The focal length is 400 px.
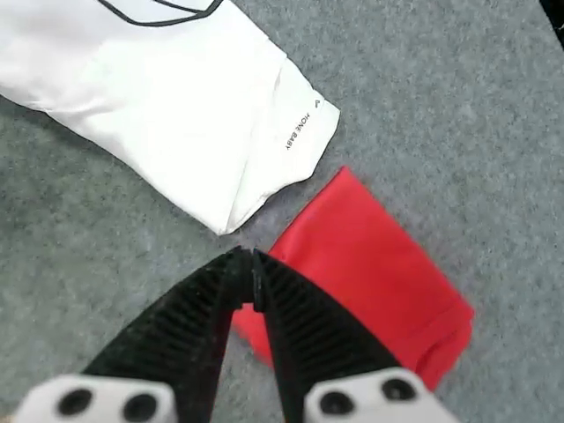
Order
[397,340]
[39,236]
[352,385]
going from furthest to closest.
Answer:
1. [397,340]
2. [39,236]
3. [352,385]

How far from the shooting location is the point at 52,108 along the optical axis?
0.822 ft

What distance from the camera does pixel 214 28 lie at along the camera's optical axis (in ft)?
0.899

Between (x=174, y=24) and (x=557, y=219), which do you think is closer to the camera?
(x=174, y=24)

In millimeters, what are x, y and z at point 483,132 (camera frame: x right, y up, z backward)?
(173, 62, -337)

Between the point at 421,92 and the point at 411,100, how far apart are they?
0.035ft

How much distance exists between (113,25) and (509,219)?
349 mm

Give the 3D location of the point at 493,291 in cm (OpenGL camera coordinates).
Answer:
(19.2, -7.5, -35.8)

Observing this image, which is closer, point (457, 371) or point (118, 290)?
point (118, 290)

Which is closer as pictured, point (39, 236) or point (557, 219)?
point (39, 236)

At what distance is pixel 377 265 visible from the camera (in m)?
0.306

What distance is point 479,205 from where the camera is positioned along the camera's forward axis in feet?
1.127

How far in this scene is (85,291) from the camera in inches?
10.66

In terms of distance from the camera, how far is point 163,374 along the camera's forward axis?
0.271ft

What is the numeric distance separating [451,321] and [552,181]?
0.531ft

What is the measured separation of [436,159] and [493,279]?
123mm

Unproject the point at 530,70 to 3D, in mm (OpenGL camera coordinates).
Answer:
(216, 116, -341)

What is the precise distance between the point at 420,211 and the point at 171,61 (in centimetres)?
22.3

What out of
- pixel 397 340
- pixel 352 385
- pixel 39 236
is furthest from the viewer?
pixel 397 340

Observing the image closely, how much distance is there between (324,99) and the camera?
0.299 metres

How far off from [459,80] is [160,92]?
0.235m

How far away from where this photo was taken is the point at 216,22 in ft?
0.898

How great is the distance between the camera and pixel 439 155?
32.9 centimetres
